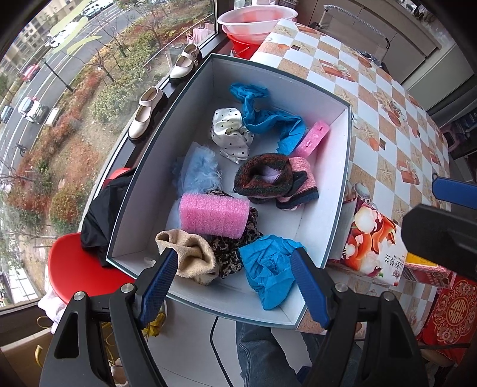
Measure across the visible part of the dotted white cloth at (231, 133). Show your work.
Real size ~ 4.5 cm
Endpoints: (216, 144), (245, 125)
Size in the image = sqrt((245 - 216)**2 + (144 - 125)**2) = 35 px
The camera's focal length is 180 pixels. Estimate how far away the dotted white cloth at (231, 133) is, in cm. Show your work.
Distance = focal length * real size / size in the image = 180 * 4.5 / 35 = 23.1 cm
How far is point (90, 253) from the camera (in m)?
0.39
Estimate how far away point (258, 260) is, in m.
0.20
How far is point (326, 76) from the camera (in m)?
0.30
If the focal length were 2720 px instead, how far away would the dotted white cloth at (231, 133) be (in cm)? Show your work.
Distance = focal length * real size / size in the image = 2720 * 4.5 / 35 = 349.7 cm
